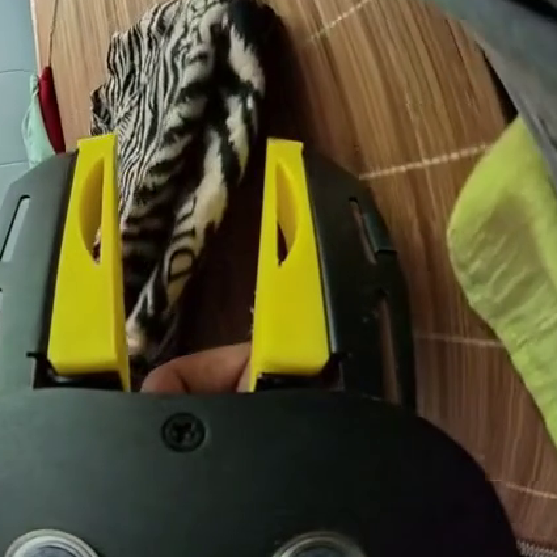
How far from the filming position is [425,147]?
0.384ft

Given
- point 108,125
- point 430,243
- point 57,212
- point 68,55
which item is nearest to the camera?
point 57,212

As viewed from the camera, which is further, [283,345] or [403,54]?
[403,54]

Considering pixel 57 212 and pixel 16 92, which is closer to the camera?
pixel 57 212

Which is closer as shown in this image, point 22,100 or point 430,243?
point 430,243

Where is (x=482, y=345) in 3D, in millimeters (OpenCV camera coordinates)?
(72, 28, 124)

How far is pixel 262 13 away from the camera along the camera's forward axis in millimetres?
128

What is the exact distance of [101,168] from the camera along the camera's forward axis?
8.9 centimetres

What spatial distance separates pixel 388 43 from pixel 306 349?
10.6cm

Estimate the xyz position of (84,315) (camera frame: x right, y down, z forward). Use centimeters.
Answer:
(-3.8, 0.9, 6.7)

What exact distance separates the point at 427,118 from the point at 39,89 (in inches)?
40.95

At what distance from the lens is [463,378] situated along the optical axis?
5.30 inches

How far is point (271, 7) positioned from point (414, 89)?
3.43 inches

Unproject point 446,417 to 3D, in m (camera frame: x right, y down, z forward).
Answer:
(0.070, 0.060, 0.146)

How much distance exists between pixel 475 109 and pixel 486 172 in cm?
2.4

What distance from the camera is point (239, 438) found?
0.054 m

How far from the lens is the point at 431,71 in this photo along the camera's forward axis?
103 mm

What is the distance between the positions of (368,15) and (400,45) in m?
0.018

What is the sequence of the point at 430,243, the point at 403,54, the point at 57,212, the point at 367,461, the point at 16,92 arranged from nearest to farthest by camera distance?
1. the point at 367,461
2. the point at 57,212
3. the point at 403,54
4. the point at 430,243
5. the point at 16,92

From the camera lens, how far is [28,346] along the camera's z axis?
0.200ft

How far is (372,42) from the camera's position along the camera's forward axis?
0.374ft

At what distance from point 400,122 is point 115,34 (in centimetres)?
32.2

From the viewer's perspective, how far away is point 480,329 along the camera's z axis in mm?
124
